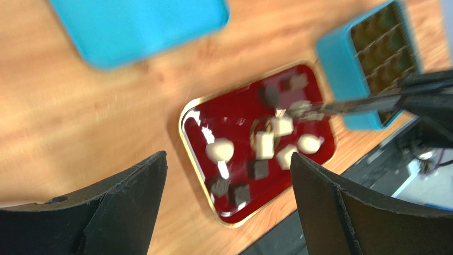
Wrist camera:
**A card covers exactly one half of the image, right or left. Which half must it be if the part of the blue compartment box @ (367, 50) is hidden?**
Right.

**Suppose the gripper grabbed at its current spot and missed the white cube @ (285, 153); from the camera's view, was the miss to the right or left of the white cube @ (285, 153)?**
Left.

